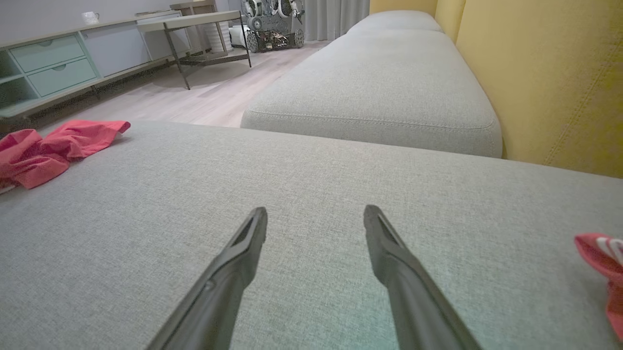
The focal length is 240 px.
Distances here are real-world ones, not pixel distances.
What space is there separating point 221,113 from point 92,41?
127.2cm

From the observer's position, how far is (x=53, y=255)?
0.641 ft

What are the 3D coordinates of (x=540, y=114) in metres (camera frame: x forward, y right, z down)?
(0.378, 0.375, -0.131)

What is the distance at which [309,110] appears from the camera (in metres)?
0.508

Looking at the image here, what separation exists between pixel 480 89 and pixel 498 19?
248 millimetres

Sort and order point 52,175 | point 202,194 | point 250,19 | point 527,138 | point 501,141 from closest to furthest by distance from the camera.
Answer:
point 202,194 < point 52,175 < point 527,138 < point 501,141 < point 250,19

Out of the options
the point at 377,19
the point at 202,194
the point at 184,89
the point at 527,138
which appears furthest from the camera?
the point at 184,89

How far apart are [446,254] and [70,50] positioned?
2.498m

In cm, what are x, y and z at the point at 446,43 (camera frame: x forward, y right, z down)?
(93.4, 53.5, -60.5)

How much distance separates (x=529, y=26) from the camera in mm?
436

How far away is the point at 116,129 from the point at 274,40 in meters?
3.123

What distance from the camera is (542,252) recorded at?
163 mm

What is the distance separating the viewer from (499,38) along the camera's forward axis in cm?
57.7

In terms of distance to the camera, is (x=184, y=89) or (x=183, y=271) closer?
(x=183, y=271)

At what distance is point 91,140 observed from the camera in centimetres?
35.6

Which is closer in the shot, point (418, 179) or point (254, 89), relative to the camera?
point (418, 179)

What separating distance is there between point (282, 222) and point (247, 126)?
1.385 feet

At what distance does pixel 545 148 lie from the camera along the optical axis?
374 millimetres

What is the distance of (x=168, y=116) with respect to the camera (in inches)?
58.32

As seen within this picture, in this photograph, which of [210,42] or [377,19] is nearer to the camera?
[377,19]

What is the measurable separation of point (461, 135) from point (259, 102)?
0.430 meters

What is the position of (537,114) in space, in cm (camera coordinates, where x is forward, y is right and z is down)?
(38.5, 37.7, -13.4)

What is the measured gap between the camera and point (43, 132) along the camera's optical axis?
58.64 inches
